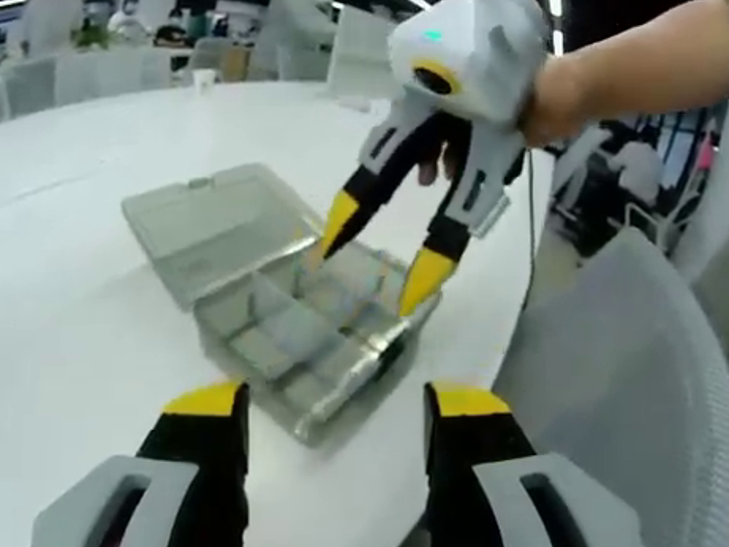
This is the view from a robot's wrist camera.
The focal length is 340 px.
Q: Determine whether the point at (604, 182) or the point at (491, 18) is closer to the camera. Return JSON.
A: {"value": "point at (491, 18)"}
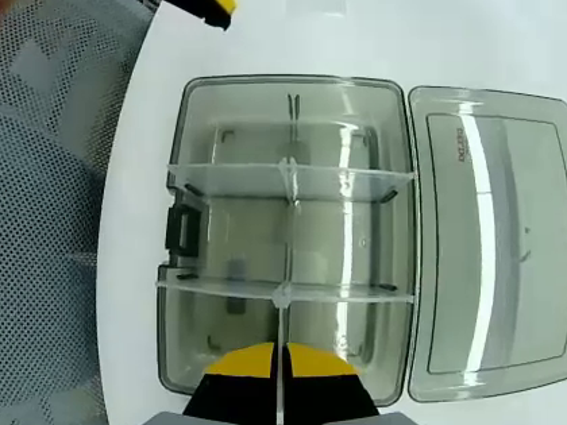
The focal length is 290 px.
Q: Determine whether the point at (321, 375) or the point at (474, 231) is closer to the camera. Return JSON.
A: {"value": "point at (321, 375)"}
